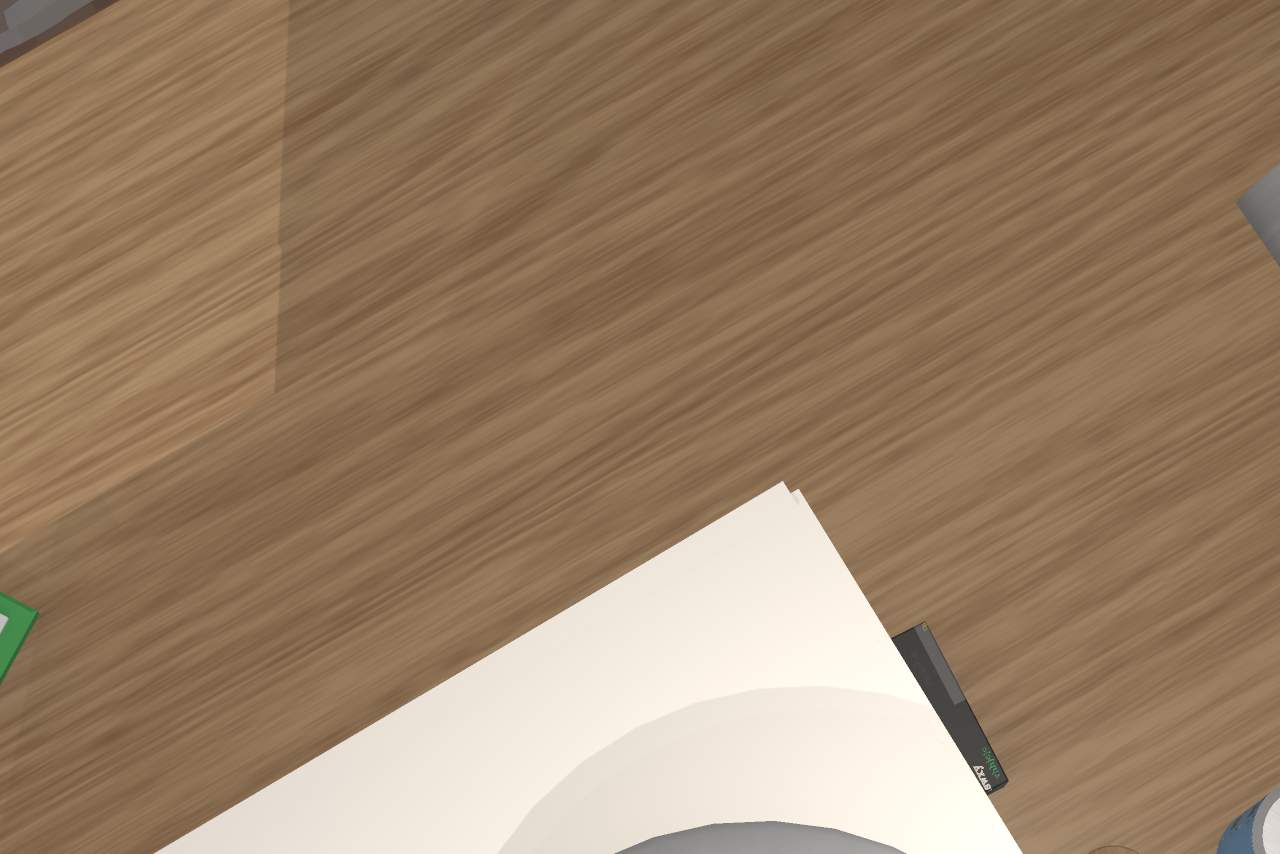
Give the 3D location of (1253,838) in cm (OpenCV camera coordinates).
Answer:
(26.9, 18.1, 202.7)

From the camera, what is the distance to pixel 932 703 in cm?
214.0

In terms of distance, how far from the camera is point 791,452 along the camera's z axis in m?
2.19

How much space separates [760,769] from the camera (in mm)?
1654

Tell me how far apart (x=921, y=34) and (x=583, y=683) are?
25.69 inches

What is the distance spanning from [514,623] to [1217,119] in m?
0.42

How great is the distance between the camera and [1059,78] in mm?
2224

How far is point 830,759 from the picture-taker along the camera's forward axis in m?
1.66

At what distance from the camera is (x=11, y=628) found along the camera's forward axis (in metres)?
2.16

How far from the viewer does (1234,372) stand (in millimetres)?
2198

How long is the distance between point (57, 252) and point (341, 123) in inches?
5.87

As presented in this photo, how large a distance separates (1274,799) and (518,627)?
0.37m

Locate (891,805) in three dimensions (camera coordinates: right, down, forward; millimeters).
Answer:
(90, 135, 1652)

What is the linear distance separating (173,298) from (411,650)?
204 mm

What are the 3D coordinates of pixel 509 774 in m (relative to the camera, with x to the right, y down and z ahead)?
(-0.047, 0.124, 1.654)

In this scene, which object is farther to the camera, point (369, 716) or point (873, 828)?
point (369, 716)

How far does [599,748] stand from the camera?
5.431 feet

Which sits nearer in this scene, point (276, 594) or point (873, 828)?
point (873, 828)

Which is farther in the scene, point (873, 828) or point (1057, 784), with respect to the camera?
point (1057, 784)

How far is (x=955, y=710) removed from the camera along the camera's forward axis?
2.14m

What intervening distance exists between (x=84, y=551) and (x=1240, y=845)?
0.56 meters
